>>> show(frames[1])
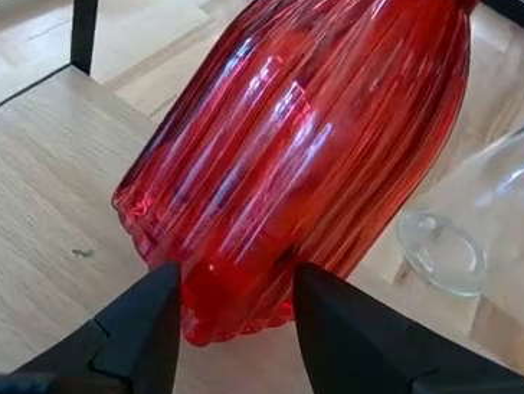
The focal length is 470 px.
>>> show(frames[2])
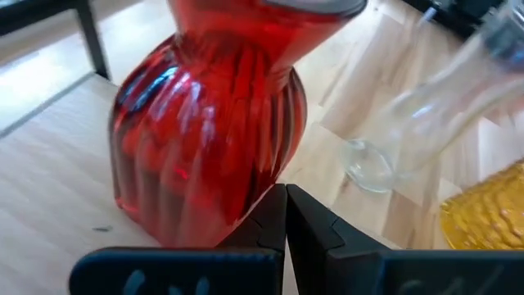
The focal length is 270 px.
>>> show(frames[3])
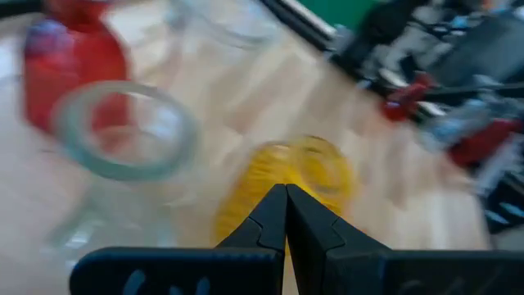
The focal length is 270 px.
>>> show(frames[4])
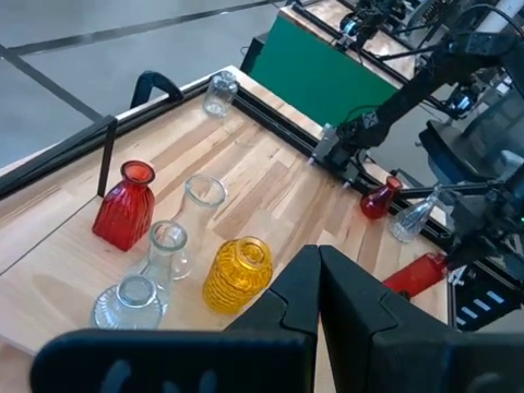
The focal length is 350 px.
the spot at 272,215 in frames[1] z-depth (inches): 4
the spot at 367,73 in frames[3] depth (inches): 23
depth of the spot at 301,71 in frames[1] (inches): 4
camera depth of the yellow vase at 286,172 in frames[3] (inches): 5
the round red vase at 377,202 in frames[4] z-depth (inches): 31
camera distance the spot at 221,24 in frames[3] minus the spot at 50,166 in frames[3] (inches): 12
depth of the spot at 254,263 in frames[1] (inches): 4
